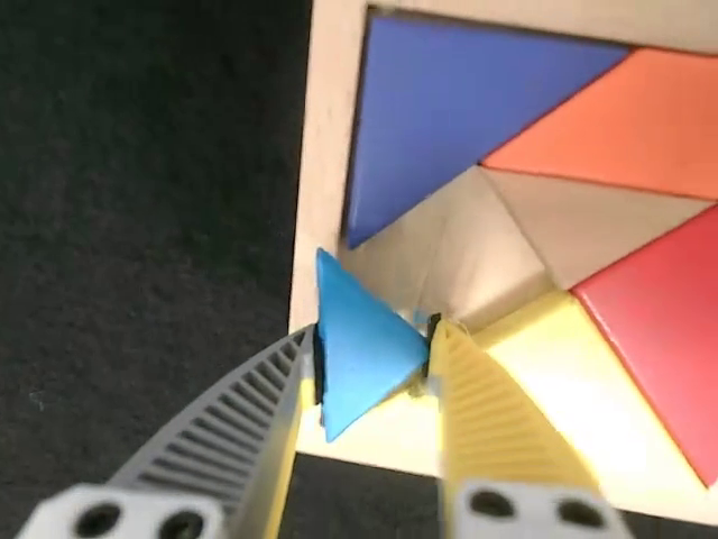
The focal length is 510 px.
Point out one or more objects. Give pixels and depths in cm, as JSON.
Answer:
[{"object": "small light blue triangle", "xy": [356, 347], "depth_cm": 11.0}]

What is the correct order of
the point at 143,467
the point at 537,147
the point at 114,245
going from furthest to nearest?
the point at 114,245
the point at 537,147
the point at 143,467

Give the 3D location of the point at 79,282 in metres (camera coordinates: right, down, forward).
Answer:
(-0.068, 0.005, 0.130)

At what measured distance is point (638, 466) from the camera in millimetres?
129

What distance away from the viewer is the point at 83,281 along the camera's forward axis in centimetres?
13.0

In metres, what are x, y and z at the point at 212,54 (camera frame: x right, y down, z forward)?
(-0.027, -0.042, 0.105)

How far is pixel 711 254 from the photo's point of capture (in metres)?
0.10

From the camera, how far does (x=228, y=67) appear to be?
10.5 centimetres

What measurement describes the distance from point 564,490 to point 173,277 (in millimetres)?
96

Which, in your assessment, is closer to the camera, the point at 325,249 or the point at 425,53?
the point at 425,53

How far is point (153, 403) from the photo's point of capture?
14.3 cm

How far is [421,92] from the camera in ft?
0.33

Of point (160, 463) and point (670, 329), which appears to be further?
point (670, 329)

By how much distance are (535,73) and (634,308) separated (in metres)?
0.05

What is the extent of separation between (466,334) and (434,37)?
66 millimetres

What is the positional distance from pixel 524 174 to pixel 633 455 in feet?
0.26

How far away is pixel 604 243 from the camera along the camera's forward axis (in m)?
0.11

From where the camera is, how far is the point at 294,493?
0.495 ft
